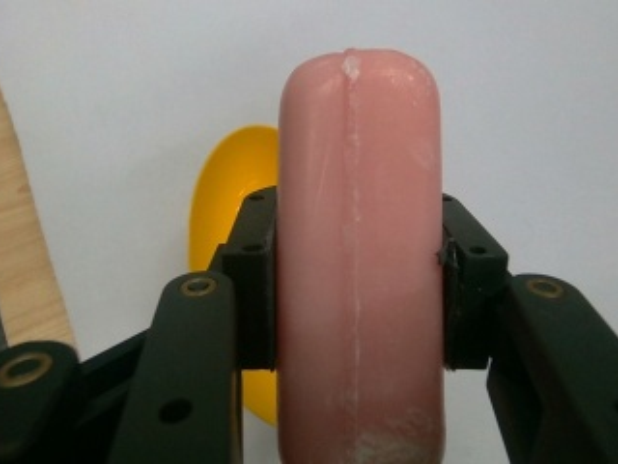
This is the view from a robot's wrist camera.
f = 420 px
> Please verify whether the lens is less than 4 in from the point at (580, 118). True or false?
false
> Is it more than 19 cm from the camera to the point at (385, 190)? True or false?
false
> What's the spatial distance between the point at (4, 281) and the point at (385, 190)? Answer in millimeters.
approx. 253 mm
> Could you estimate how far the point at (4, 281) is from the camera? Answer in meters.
approx. 0.243 m
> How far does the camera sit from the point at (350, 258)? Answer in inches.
approx. 3.0 in
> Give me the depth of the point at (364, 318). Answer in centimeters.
approx. 7.7 cm
